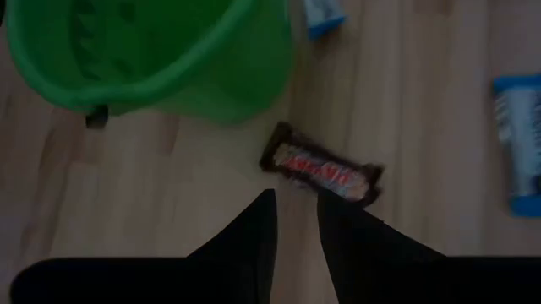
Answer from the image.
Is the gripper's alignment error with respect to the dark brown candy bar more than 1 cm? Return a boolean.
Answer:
True
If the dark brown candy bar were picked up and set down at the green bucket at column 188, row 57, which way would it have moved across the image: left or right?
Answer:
Left.
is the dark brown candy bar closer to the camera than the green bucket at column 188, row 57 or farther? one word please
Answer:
Farther.
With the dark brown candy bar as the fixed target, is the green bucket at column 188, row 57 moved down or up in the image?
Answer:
Down.
